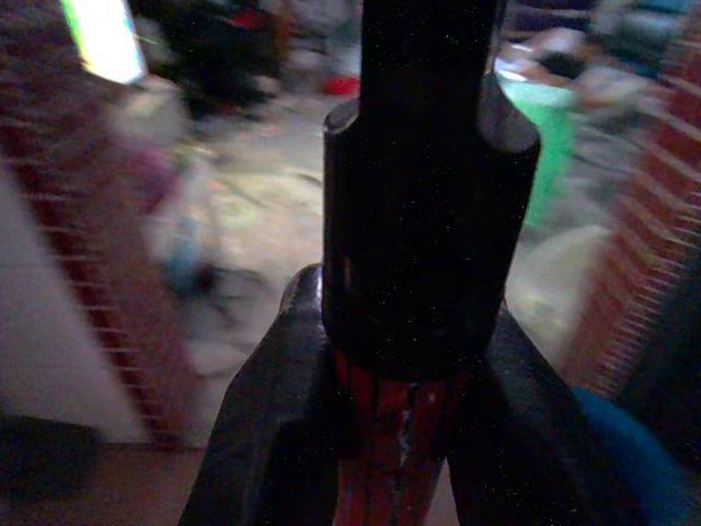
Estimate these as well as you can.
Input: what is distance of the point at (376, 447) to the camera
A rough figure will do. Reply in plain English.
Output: The point at (376, 447) sits about 3 in away.
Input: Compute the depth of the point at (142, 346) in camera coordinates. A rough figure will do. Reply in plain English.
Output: I'd say 31 in.
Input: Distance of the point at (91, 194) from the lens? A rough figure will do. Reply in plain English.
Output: It's roughly 25 in from the lens.
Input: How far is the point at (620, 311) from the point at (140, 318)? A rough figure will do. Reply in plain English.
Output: Just about 34 in.
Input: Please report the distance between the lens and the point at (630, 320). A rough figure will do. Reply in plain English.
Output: The camera is 30 in from the point at (630, 320).
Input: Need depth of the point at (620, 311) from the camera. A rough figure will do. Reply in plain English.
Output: The depth is 31 in.
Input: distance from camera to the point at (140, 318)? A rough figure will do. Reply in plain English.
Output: I'd say 31 in.
